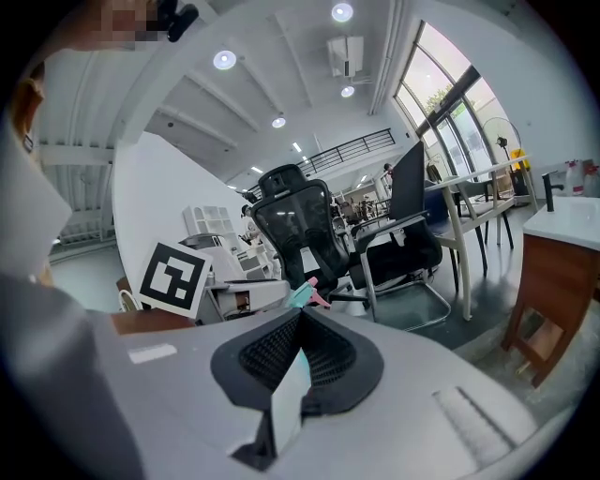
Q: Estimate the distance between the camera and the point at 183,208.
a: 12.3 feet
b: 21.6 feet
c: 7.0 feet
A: c
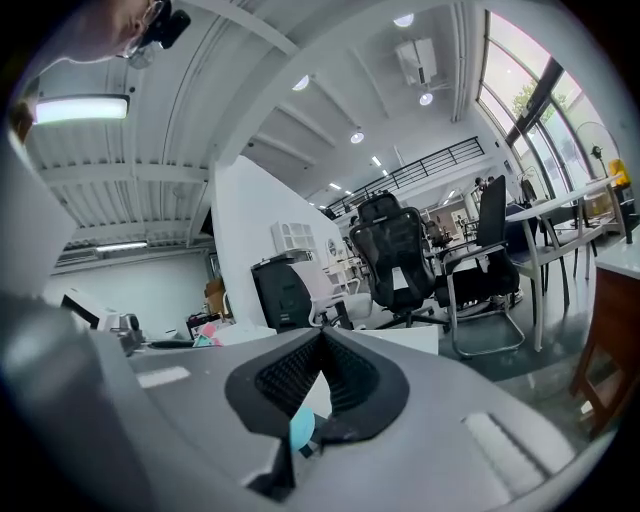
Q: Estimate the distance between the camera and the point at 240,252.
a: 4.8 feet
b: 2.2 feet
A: a
